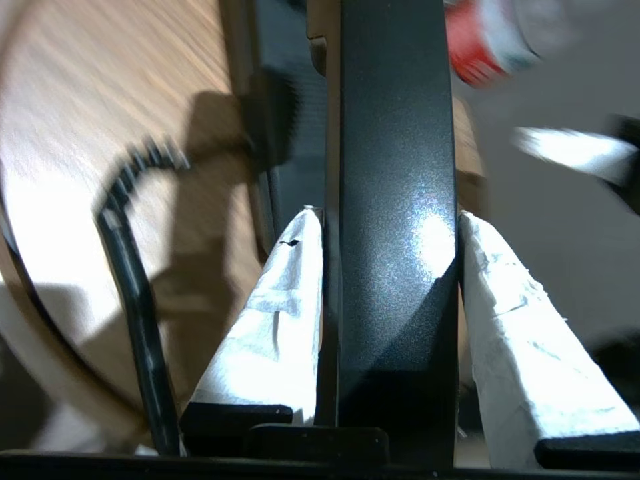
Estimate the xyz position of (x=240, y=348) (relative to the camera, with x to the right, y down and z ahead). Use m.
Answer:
(-0.012, 0.017, 0.069)

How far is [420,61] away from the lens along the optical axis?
4.16 inches

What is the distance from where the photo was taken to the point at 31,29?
0.799 feet

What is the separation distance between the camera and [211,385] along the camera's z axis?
0.210ft

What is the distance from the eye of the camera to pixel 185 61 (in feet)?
0.948

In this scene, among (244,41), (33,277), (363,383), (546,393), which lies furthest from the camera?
(244,41)

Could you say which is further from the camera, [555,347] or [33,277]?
[33,277]

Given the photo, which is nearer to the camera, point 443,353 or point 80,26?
point 443,353

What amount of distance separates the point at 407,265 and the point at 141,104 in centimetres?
23.5

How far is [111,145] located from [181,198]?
48 millimetres

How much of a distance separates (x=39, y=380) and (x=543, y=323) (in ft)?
0.785

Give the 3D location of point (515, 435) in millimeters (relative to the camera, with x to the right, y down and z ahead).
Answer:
(29, 29, 61)

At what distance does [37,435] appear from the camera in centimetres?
22.8

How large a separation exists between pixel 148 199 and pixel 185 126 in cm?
5.3

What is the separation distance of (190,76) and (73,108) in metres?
0.073

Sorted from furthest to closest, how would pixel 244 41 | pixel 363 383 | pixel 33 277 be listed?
1. pixel 244 41
2. pixel 33 277
3. pixel 363 383

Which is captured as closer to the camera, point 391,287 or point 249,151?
point 391,287

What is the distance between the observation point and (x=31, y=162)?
0.237 meters

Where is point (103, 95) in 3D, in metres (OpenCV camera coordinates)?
(-0.125, -0.084, 0.261)

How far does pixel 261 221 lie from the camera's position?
11.11 inches

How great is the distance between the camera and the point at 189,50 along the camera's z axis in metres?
0.291

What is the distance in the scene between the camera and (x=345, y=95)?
10.2cm

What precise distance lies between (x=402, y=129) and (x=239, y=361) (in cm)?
6.4
